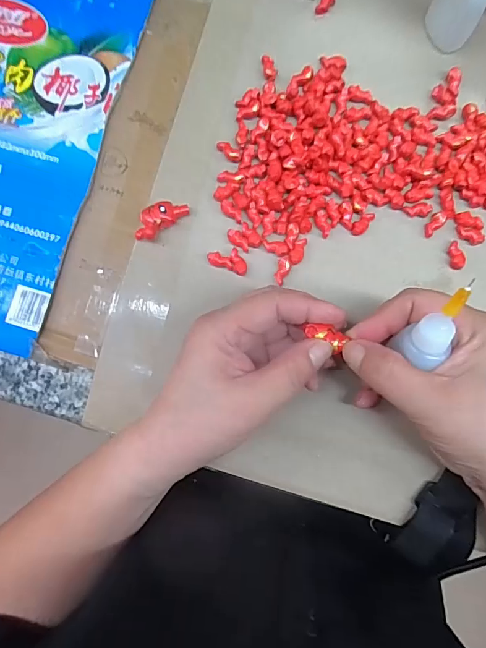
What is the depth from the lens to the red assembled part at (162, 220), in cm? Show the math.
Edge pixels: (137, 240), (186, 204)
Real size across the view ≈ 4.0 cm
Size in pixels = √((186 - 137)² + (240 - 204)²) = 61 px
Focal length ≈ 410 px
Depth = focal length · real size / size in pixels = 410 · 4.0 / 61 = 26.9 cm
